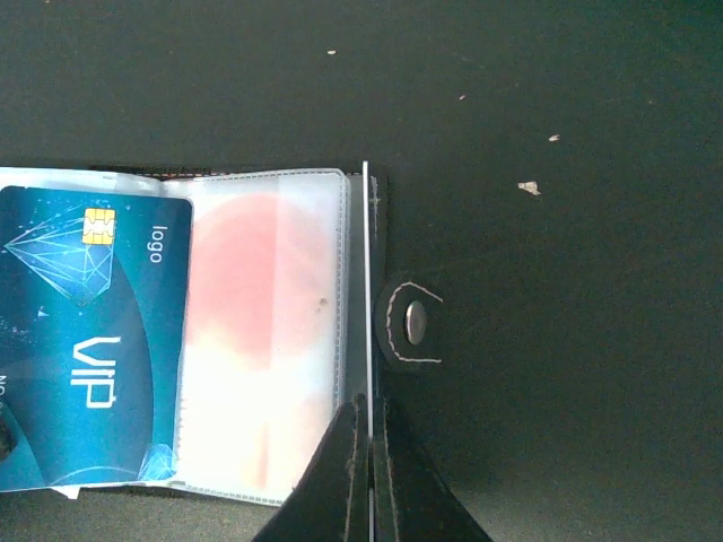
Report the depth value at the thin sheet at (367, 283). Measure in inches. 5.0 inches.
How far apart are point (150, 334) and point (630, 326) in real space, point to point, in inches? 5.5 inches.
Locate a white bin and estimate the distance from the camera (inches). Not in view.
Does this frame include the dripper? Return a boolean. False
